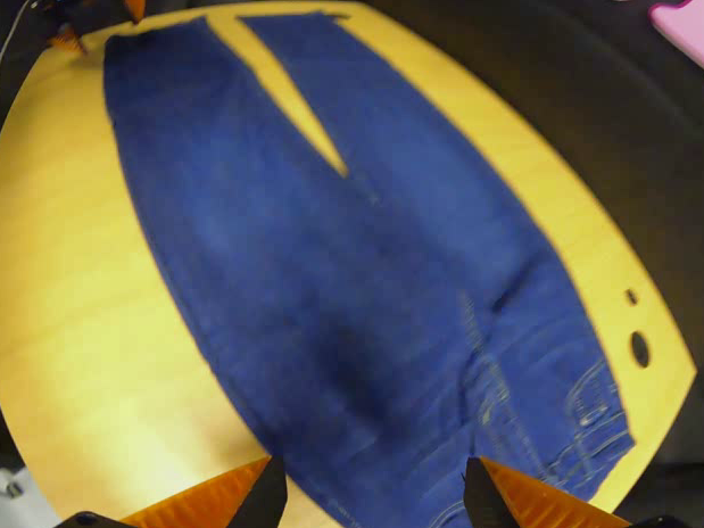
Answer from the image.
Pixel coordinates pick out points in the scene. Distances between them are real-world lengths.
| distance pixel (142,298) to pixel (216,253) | 6.3 cm. |
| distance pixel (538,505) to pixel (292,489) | 16.0 cm. |
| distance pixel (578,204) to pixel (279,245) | 39.5 cm. |
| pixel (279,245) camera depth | 25.5 cm. |
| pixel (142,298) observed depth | 21.6 cm. |
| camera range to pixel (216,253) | 24.0 cm. |
